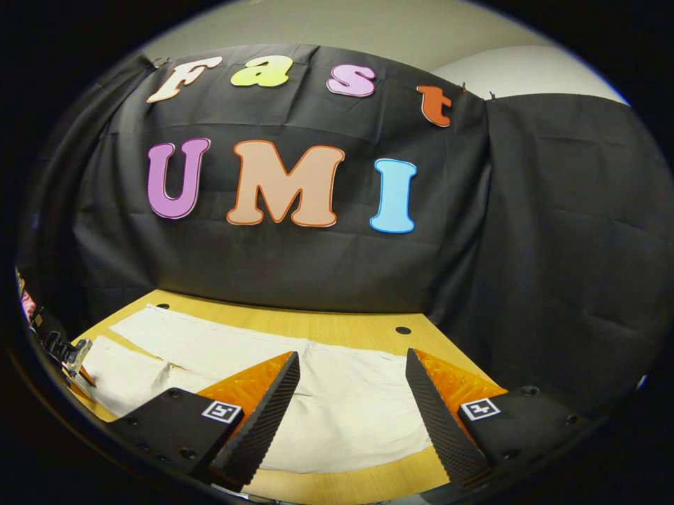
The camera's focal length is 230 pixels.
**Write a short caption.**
A two-fingered gripper faces a cloth-covered table beneath a "Fast UMI" sign.

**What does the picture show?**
A fisheye view past two black and orange gripper fingers shows a wooden table with pale cloth on it, in front of a black curtain with colourful letters spelling "Fast UMI".

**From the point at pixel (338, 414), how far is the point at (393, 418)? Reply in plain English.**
Best guess: 0.099 meters.

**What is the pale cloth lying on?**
The wooden table

